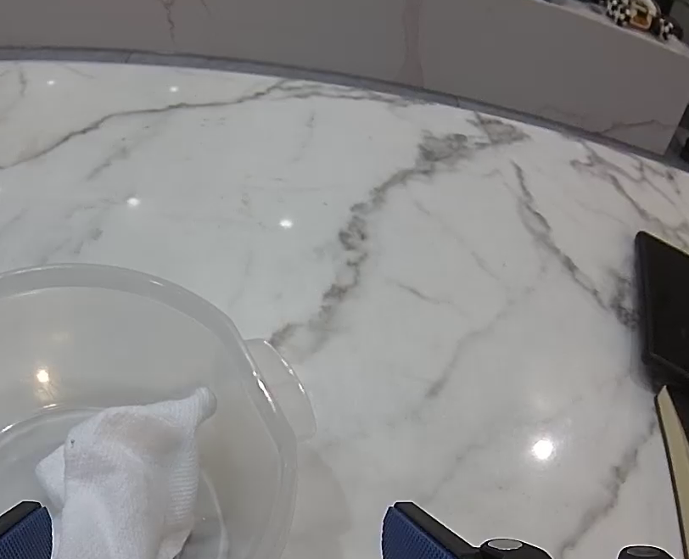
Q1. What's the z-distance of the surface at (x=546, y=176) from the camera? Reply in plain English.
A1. Its depth is about 50.5 centimeters.

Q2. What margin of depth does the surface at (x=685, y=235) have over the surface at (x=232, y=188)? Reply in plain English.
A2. My estimate is 9.4 centimeters.

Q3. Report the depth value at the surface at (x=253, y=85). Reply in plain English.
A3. Looks like 51.7 centimeters.

